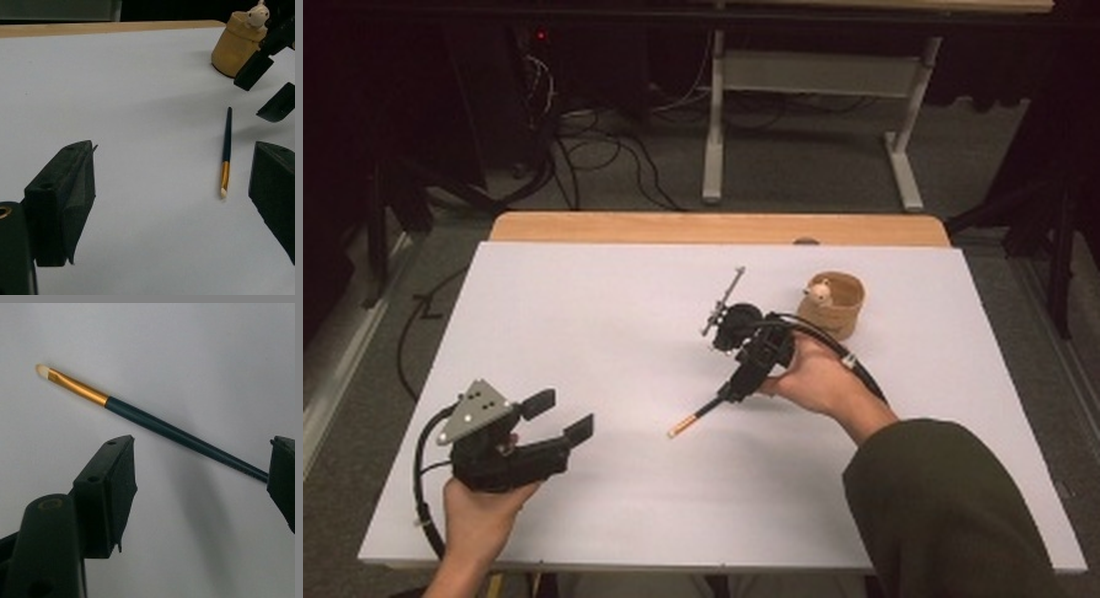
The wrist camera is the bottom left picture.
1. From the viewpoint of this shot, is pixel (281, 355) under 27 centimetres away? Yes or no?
Yes.
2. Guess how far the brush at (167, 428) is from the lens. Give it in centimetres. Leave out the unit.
14.6
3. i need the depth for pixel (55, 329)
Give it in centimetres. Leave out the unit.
15.6
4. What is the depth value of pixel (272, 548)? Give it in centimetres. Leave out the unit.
14.8
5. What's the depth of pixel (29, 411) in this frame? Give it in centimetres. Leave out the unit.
15.9
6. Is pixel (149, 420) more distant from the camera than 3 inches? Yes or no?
Yes.
